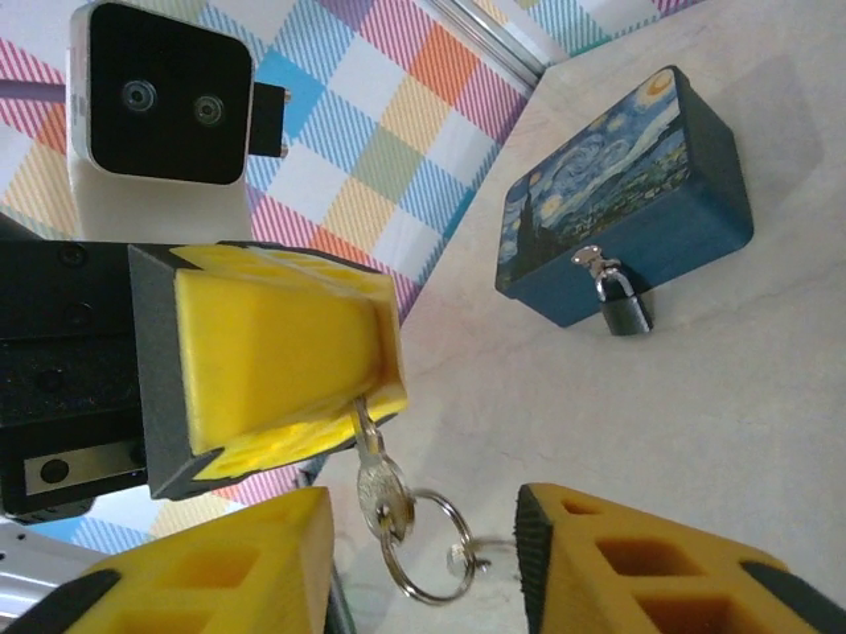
Suppose the padlock gets flicked horizontally so it leaves the picture as soon as possible. Does it go left or right?
(A) right (B) left
(A) right

Should the operator aim the camera further right or left to push the padlock out of the frame sooner?
(A) right (B) left
(B) left

